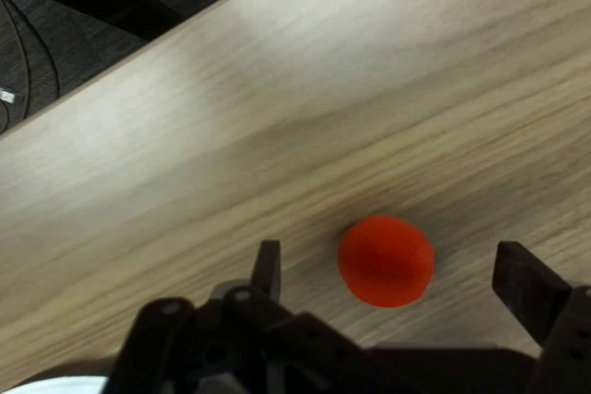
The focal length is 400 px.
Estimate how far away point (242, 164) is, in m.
0.203
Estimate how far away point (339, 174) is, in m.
0.205
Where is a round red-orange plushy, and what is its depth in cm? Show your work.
Location: (385, 249)
Edges: (337, 261), (433, 261)
Size in the image = 433 - 337 = 96 px
True size: about 4.3 cm
Depth = focal length * true size / size in the image = 400 * 4.3 / 96 = 17.9 cm
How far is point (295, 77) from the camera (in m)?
0.193
